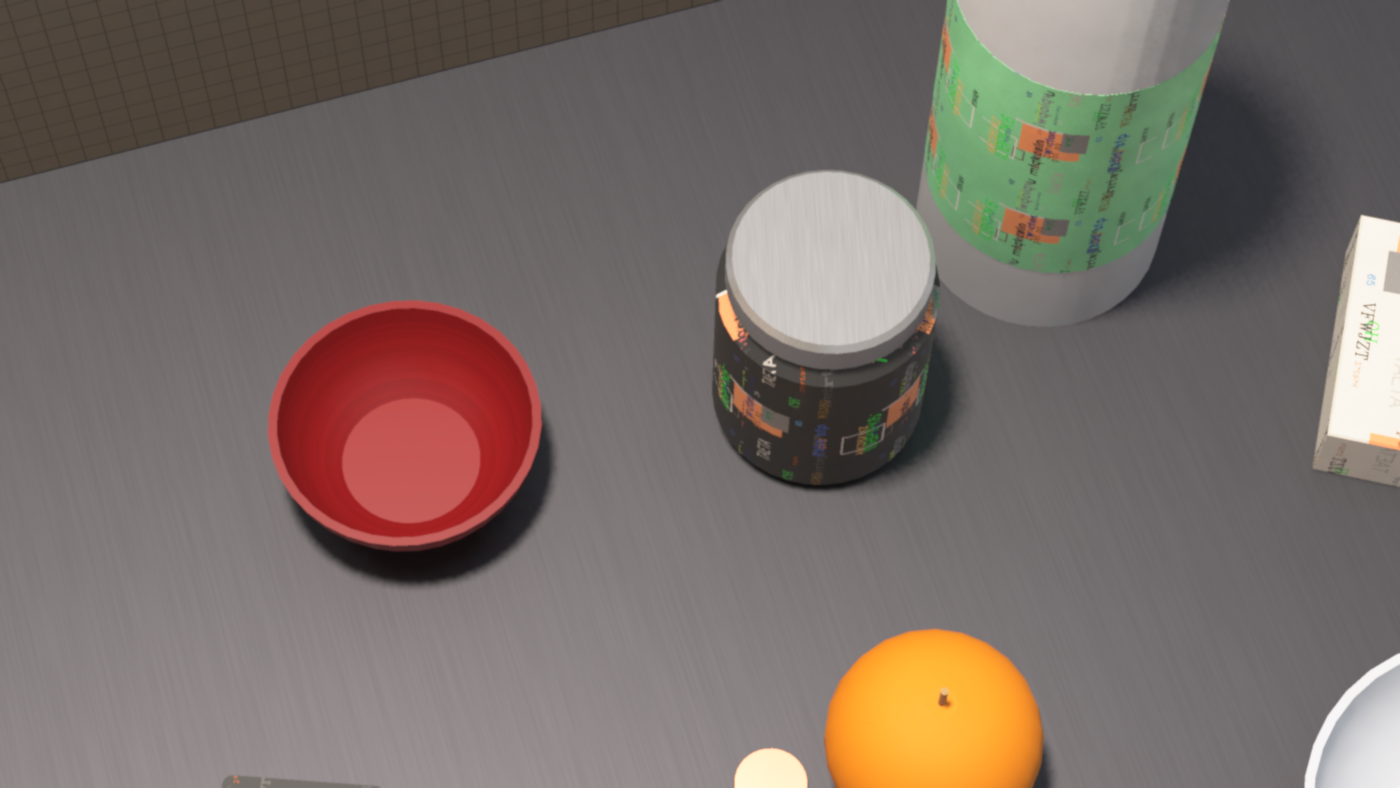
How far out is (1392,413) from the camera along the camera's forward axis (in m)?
1.061

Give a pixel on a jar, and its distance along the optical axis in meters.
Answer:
[823,326], 0.991 meters

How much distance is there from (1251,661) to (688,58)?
1.005 feet

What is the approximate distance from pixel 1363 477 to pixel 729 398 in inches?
8.83

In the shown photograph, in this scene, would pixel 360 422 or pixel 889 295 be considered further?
pixel 360 422

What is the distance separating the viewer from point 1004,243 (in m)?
1.061

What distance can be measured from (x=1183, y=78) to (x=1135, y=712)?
8.51 inches

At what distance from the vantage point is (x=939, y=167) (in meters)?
1.063

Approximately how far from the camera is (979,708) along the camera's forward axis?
97.4 centimetres

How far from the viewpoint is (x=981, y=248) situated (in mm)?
1072

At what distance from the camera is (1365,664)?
1.050 metres

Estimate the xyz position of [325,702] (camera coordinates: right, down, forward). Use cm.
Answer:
(-12.5, 10.3, 103.9)

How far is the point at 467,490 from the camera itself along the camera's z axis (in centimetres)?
107.1

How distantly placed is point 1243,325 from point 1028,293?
3.26 inches

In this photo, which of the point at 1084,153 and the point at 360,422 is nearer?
the point at 1084,153

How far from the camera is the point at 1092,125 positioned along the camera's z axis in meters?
0.984

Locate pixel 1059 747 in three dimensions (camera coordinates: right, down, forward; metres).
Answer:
(0.120, 0.118, 1.036)

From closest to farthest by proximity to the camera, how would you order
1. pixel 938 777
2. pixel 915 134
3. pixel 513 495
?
pixel 938 777 < pixel 513 495 < pixel 915 134
